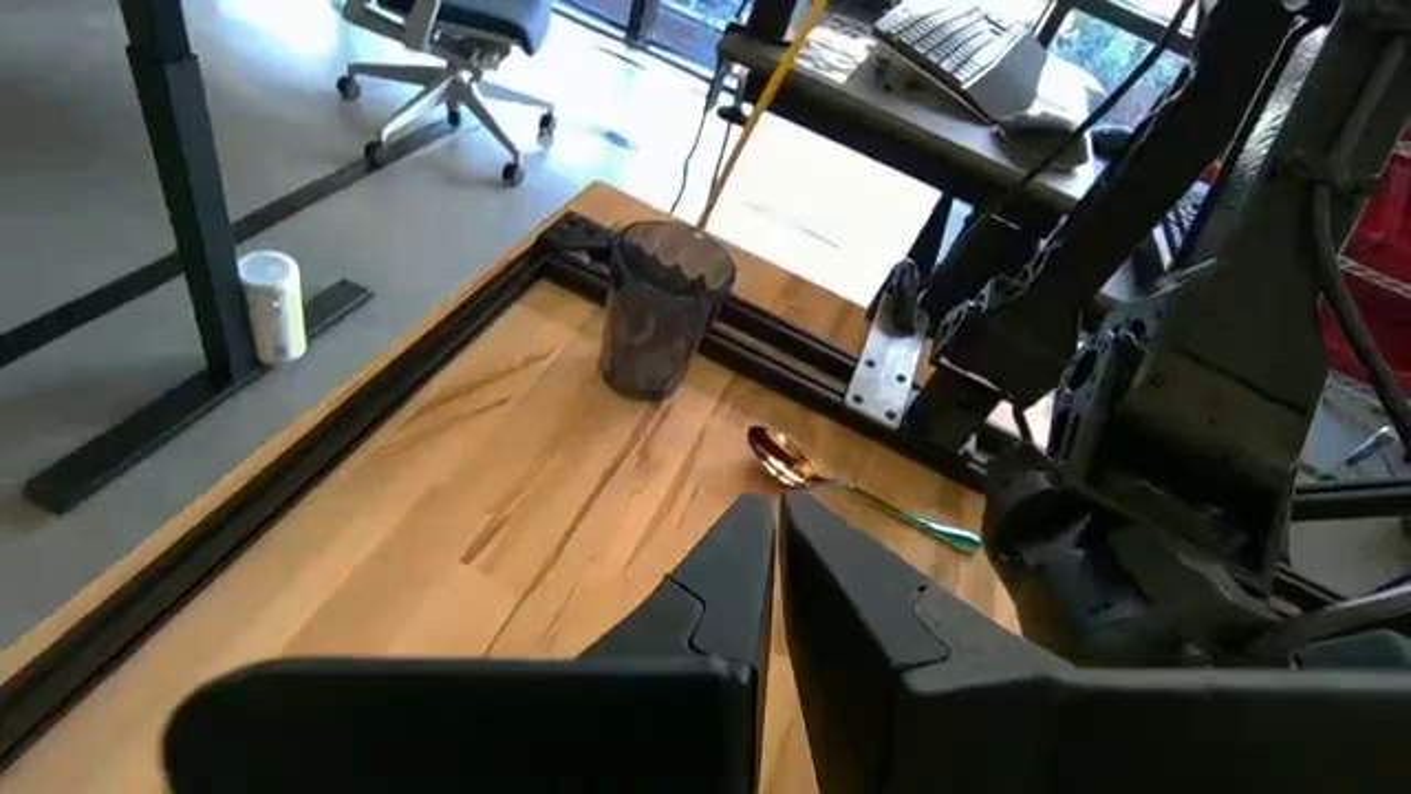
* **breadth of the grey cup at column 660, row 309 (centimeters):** 8
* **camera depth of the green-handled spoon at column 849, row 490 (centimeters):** 55
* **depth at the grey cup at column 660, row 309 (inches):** 20
